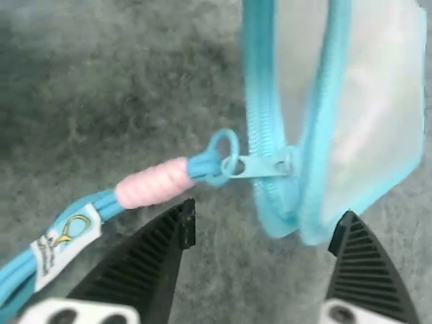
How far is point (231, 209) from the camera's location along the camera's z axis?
18.9cm

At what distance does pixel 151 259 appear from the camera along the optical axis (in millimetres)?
96

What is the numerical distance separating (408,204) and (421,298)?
0.08 meters

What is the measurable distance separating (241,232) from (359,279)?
0.358ft

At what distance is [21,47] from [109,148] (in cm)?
6.3

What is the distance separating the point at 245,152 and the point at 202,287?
8.5 cm

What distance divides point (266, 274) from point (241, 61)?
5.43 inches

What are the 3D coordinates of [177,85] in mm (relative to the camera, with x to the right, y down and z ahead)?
(-26, -44, 176)

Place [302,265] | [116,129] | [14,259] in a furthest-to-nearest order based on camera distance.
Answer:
1. [302,265]
2. [116,129]
3. [14,259]

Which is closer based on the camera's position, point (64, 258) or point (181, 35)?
point (64, 258)

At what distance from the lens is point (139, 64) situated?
168 millimetres

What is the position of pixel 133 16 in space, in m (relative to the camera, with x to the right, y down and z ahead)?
(-0.049, -0.079, 0.167)

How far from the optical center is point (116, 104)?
164 millimetres

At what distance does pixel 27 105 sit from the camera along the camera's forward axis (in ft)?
0.49

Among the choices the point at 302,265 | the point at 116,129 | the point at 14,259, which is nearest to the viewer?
the point at 14,259

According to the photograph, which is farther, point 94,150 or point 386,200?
point 386,200

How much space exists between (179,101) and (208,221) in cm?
7.3

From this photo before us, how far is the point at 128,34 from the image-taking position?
0.544 feet

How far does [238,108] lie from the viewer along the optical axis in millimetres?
190

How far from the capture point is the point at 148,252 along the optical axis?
0.323ft

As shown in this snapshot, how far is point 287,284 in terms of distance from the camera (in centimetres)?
20.6

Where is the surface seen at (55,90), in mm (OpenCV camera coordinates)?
(-84, -36, 153)

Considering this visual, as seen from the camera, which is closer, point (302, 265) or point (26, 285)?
point (26, 285)
